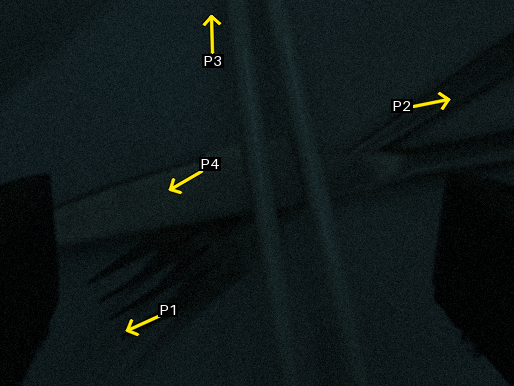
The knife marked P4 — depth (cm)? 16.1
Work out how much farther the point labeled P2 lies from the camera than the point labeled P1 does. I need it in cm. 2.7
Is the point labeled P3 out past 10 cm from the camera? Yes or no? yes
